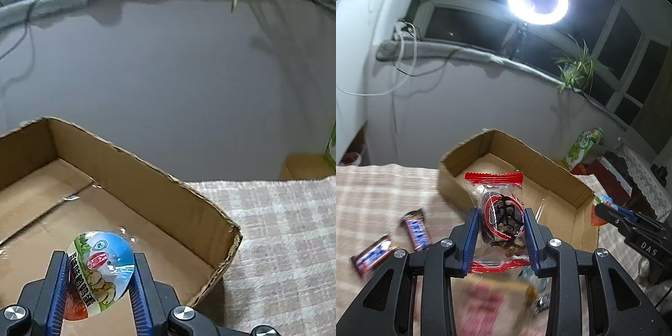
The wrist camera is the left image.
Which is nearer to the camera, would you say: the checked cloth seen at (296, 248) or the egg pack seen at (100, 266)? The egg pack.
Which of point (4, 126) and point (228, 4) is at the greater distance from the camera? Point (4, 126).
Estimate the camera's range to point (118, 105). 0.636 m.
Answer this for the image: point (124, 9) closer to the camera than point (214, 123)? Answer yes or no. Yes.
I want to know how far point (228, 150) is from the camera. 0.737 m.
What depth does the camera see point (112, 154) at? 0.252 m.
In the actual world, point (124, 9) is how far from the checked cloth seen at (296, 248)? 0.519 m.
